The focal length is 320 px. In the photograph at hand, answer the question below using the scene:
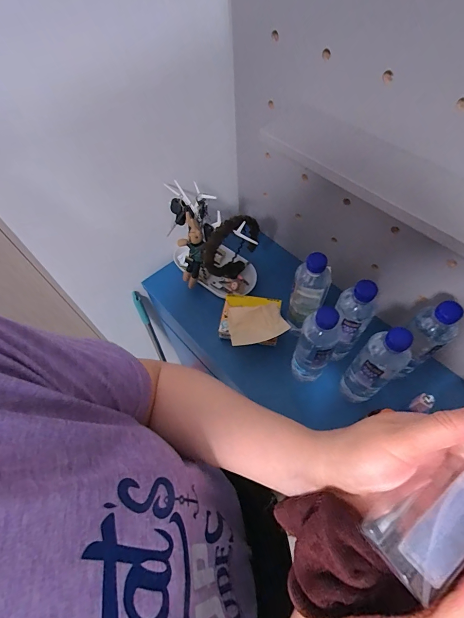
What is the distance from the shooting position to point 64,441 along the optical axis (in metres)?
0.207

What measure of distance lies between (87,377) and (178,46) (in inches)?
16.30

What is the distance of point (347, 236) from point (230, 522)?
0.551 metres

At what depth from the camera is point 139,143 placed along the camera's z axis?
58.1 centimetres

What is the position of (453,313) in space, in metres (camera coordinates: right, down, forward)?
(0.318, 0.006, 0.455)

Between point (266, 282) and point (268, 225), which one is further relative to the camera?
point (268, 225)

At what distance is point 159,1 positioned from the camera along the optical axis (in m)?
0.294

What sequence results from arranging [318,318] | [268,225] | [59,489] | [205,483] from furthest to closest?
[268,225] > [318,318] > [205,483] > [59,489]

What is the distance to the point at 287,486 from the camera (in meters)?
0.253

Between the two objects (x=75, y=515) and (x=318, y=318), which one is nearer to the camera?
(x=75, y=515)

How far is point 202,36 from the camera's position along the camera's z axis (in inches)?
16.97

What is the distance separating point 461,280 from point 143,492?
0.575 metres

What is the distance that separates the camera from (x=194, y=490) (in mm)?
268

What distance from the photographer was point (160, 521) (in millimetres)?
223

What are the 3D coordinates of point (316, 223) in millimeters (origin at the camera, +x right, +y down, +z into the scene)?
(185, -187, 691)

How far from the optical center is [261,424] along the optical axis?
28.5 cm

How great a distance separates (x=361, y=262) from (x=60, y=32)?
0.584 m

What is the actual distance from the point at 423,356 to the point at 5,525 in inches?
22.72

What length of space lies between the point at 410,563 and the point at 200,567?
15.2cm

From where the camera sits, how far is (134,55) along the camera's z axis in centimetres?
34.8

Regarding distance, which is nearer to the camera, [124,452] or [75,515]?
[75,515]

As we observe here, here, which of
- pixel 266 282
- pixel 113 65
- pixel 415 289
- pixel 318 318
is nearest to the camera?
pixel 113 65

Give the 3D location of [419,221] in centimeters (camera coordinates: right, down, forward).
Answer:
(25.1, -11.8, 42.5)
